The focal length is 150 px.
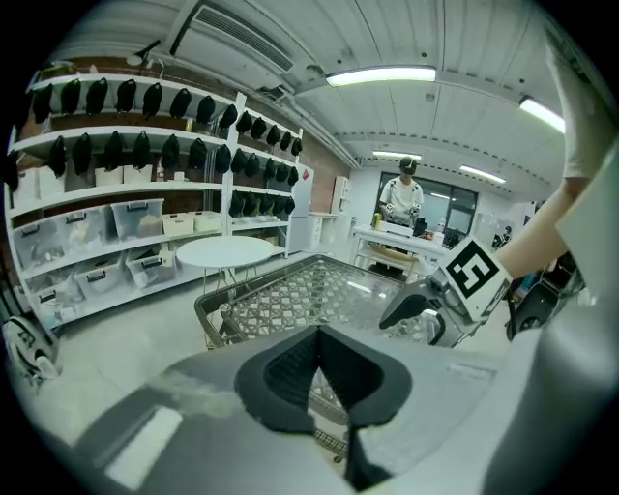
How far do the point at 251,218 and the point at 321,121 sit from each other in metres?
2.78

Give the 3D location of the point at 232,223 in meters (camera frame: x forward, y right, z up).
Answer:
(1.468, -0.896, 0.317)

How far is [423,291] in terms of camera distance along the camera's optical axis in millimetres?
193

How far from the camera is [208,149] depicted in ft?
3.46

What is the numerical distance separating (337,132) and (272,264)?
3.50 m

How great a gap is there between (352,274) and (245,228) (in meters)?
1.38

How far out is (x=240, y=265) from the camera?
533 mm

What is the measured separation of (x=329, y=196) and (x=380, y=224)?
3.24 m

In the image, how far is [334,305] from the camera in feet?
1.38

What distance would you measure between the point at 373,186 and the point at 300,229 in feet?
11.87

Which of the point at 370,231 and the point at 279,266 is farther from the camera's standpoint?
the point at 279,266

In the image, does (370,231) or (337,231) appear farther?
(337,231)

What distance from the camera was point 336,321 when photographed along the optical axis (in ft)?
1.18

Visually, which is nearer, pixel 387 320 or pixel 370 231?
pixel 387 320

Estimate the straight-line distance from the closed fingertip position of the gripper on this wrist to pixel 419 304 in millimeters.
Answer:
202

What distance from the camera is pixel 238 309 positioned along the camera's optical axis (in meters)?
0.34

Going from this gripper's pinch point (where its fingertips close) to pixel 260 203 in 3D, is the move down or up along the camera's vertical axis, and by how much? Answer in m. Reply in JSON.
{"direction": "up", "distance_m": 0.637}

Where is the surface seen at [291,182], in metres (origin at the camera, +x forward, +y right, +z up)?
(1.860, -0.307, 0.959)

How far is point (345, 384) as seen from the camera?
7.3 cm

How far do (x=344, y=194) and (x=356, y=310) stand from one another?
14.638 feet

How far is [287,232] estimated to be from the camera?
86.68 inches

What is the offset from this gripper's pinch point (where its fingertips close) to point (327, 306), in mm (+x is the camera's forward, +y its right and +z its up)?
(303, 31, -107)

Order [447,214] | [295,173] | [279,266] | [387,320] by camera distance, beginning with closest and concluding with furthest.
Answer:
[387,320]
[295,173]
[279,266]
[447,214]

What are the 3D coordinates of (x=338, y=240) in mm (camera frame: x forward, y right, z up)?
(4161, 717, 355)

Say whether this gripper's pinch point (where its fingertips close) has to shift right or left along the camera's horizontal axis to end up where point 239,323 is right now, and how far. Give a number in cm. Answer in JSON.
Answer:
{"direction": "left", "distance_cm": 18.2}

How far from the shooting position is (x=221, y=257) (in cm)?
56.3

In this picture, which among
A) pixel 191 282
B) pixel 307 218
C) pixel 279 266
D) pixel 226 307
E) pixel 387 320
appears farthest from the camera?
pixel 307 218
